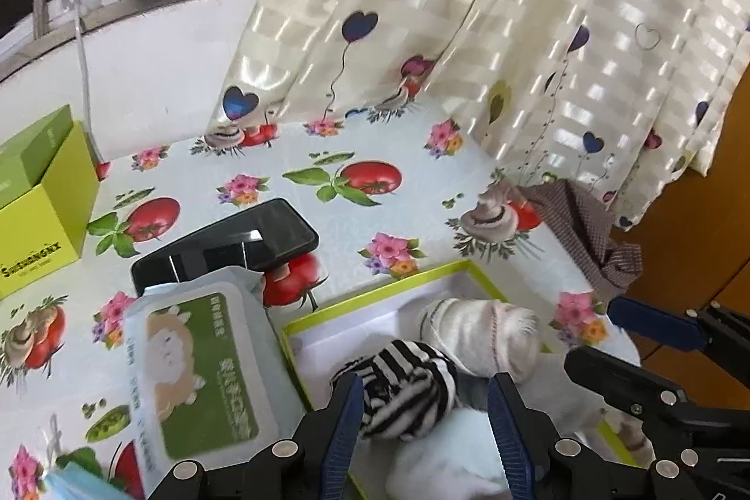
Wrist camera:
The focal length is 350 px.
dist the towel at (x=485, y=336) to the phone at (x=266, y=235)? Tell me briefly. Roughly 8.0 inches in a straight line.
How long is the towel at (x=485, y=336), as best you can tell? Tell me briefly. Approximately 2.9 inches.
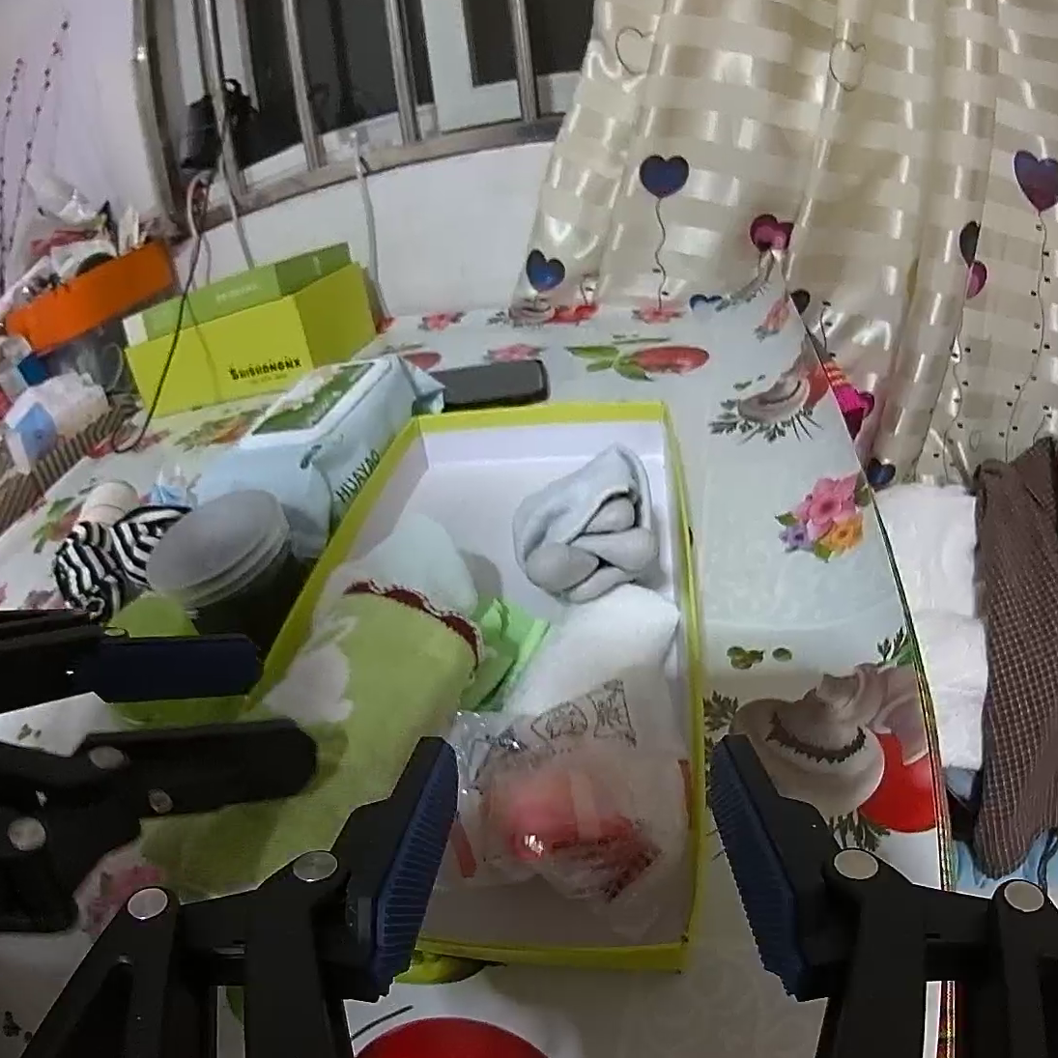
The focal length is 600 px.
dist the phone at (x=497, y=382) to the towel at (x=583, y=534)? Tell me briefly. Roughly 10.9 inches in a straight line.
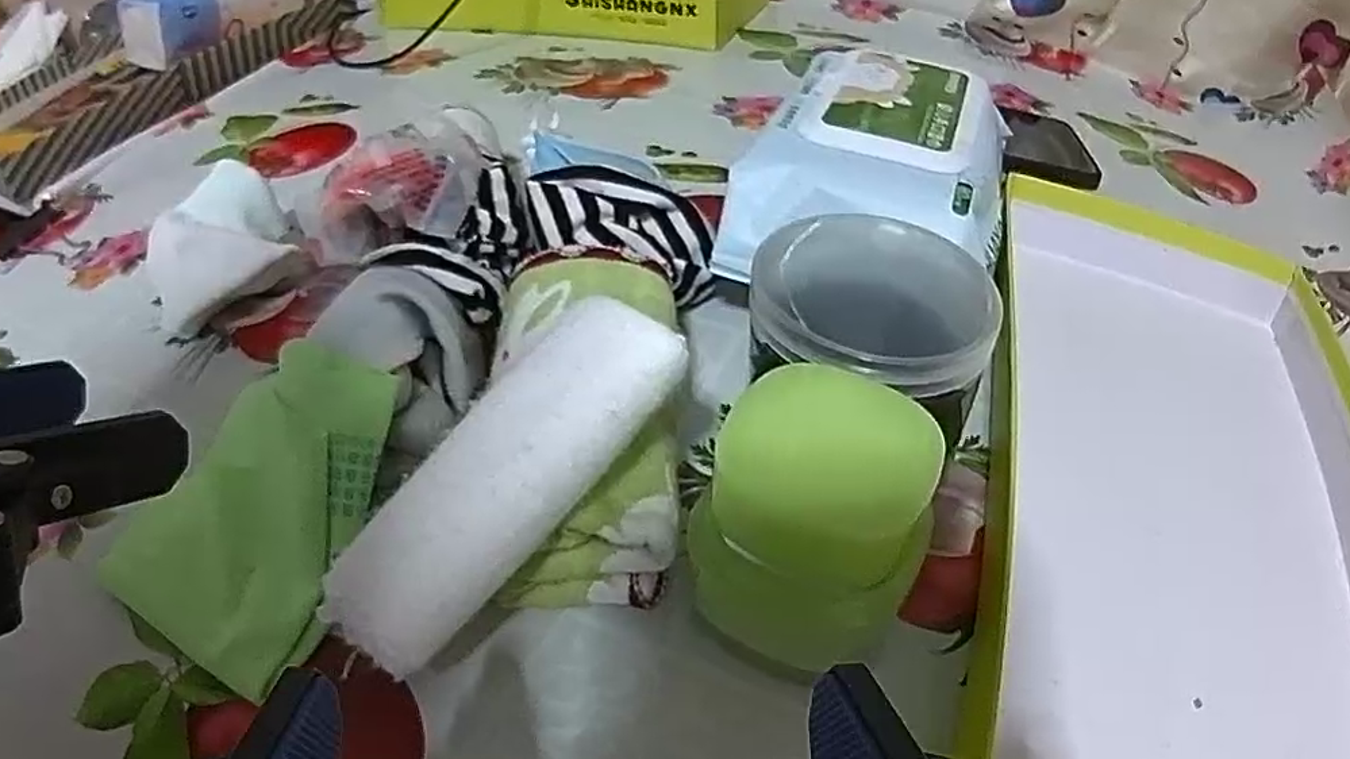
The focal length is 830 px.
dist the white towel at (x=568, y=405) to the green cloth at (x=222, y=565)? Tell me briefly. Roughly 4.6 inches in a straight line.
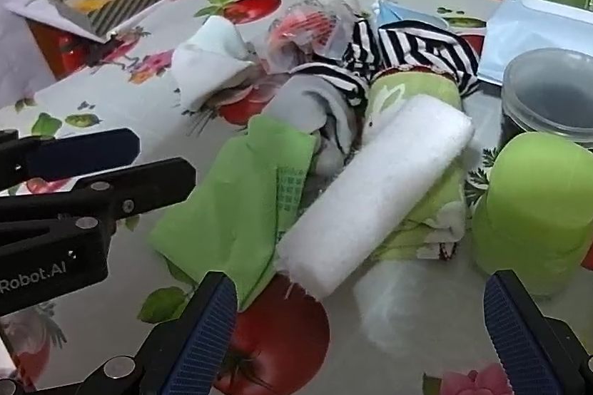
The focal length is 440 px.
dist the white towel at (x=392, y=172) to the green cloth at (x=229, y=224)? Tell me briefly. Roughly 4.0 inches in a straight line.
